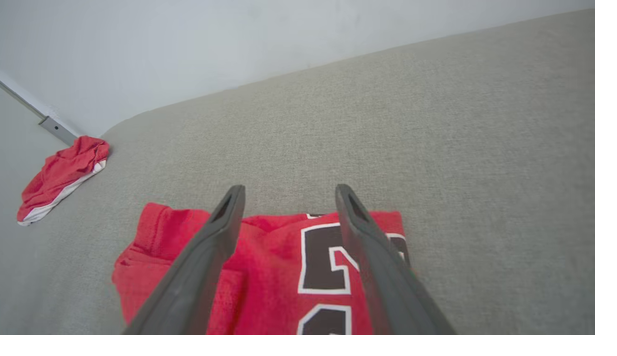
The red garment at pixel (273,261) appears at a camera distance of 14.4 centimetres.
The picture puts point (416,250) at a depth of 15.1 centimetres.
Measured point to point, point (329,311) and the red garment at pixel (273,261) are 4.4 centimetres apart.
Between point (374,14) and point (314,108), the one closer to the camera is point (314,108).
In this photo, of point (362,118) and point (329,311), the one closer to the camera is point (329,311).
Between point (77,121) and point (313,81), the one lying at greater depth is point (77,121).
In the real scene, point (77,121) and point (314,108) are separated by 97.2 centimetres, point to point.
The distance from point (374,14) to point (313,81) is 22.3 centimetres.
